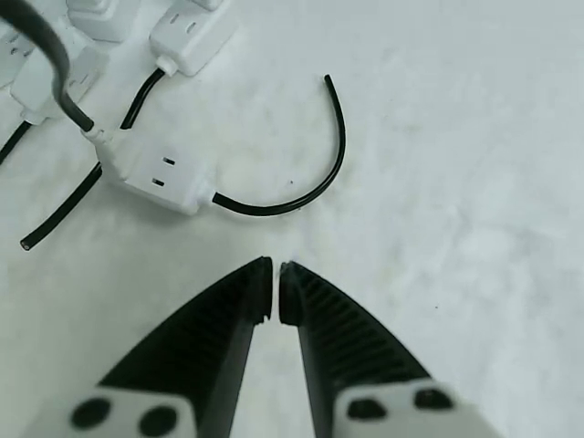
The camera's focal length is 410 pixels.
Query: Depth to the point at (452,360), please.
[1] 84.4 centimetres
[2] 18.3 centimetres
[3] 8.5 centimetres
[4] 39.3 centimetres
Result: [2] 18.3 centimetres
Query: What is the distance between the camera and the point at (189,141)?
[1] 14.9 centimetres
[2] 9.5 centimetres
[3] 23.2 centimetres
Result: [3] 23.2 centimetres
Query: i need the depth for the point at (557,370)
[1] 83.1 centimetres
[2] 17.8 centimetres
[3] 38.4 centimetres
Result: [2] 17.8 centimetres
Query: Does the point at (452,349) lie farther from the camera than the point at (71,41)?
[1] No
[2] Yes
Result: [1] No
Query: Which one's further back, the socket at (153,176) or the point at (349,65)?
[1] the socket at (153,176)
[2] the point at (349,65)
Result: [2] the point at (349,65)
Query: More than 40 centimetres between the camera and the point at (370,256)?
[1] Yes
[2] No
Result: [2] No
